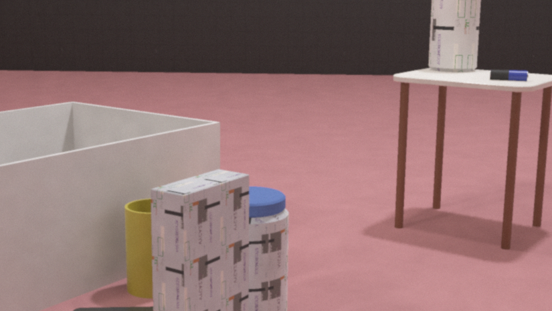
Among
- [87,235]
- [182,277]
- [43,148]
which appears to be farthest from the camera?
[43,148]

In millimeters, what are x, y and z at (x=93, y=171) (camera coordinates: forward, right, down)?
(943, -210, 19)

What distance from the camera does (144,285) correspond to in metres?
0.94

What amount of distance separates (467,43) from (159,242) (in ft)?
2.23

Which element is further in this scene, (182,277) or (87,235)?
(87,235)

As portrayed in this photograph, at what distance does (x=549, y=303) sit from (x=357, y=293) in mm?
219

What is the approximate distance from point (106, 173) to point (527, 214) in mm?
695

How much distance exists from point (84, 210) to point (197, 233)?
0.884 feet

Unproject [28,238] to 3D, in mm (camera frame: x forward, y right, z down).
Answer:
(880, -265, 89)

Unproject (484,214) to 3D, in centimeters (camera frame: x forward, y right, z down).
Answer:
(130.3, 33.0, 9.4)

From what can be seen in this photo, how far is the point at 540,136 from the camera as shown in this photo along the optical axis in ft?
3.99

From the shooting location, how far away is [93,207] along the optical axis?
950 millimetres

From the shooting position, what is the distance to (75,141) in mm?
1291

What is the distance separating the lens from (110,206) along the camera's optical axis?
971 millimetres

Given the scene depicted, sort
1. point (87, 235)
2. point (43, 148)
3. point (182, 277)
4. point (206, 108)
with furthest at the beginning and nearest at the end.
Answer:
1. point (206, 108)
2. point (43, 148)
3. point (87, 235)
4. point (182, 277)

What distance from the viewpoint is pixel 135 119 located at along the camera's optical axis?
3.951 ft

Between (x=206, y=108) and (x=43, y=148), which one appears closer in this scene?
(x=43, y=148)

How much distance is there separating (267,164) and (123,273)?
0.67 metres

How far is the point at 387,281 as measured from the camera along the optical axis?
1008 millimetres

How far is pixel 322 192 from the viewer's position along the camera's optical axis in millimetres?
1429

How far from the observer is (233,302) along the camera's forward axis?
2.549 feet

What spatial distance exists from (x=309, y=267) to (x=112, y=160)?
286 millimetres
